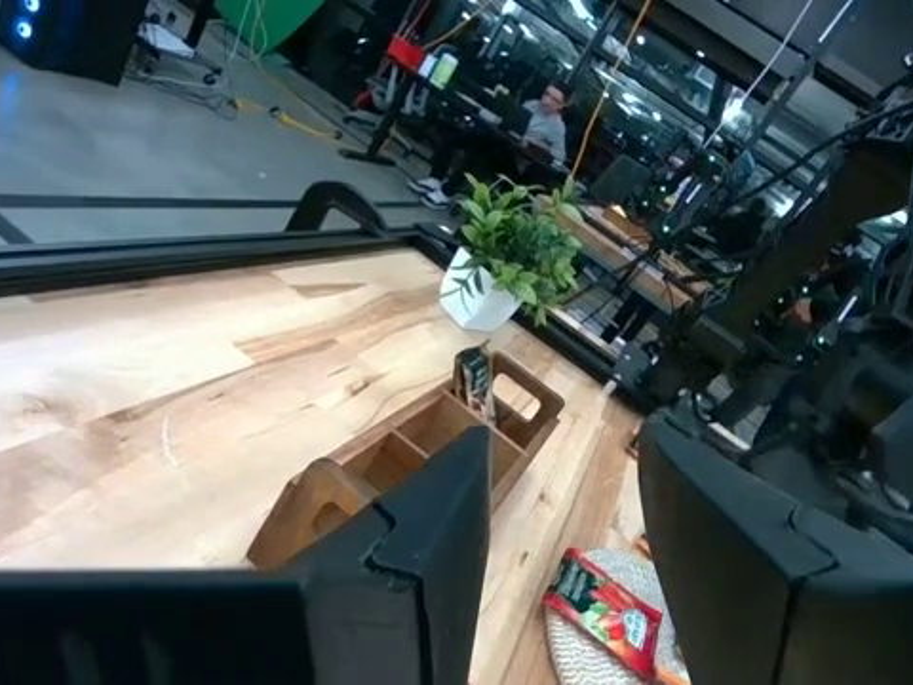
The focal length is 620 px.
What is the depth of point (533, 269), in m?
0.64
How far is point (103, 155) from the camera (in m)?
2.46
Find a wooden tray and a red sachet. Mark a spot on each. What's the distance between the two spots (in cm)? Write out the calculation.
Wooden tray: at (377, 459), depth ~ 33.9 cm
Red sachet: at (588, 598), depth ~ 37.1 cm
Offset across the image ~ 15.0 cm
Depth offset = 37.1 - 33.9 = 3.2 cm
Total distance = sqrt(offset across the image**2 + depth offset**2) = sqrt(15.0**2 + 3.2**2) = 15.3 cm
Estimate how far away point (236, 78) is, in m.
4.19
